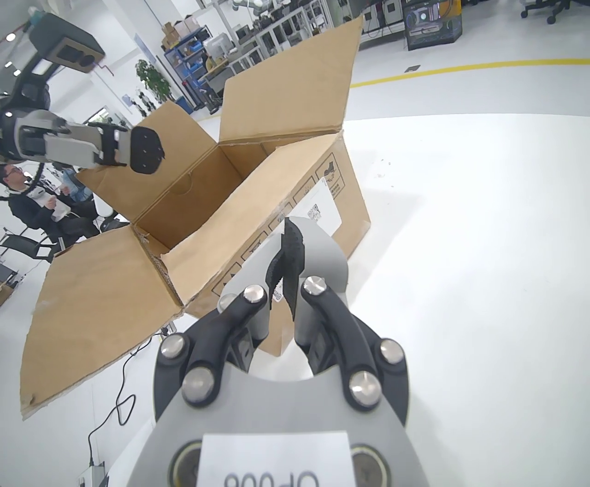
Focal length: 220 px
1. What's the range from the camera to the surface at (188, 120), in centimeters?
Around 42.5cm
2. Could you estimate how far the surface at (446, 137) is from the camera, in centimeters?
Around 37.6cm
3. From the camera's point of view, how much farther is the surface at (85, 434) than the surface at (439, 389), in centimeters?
Around 89.7cm
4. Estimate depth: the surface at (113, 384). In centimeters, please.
Around 121.0cm
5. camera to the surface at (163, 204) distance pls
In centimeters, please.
Around 42.9cm
